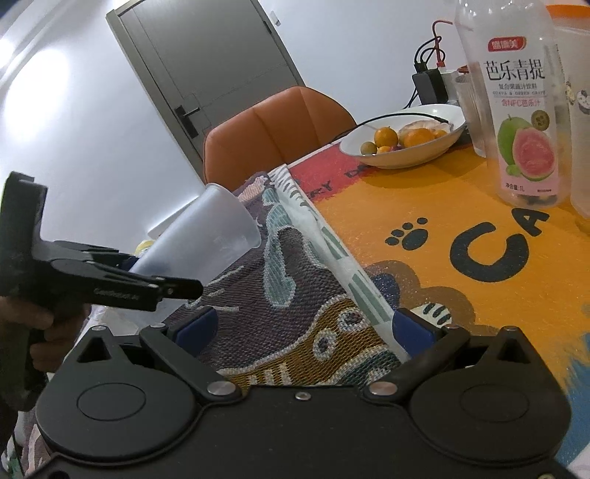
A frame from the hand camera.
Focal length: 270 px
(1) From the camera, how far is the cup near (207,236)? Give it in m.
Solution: About 0.243 m from the camera.
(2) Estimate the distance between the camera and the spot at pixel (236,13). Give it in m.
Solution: It's about 1.266 m away.
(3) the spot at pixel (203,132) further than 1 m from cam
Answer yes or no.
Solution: Yes.
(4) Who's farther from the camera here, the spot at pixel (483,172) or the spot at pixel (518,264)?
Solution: The spot at pixel (483,172) is more distant.
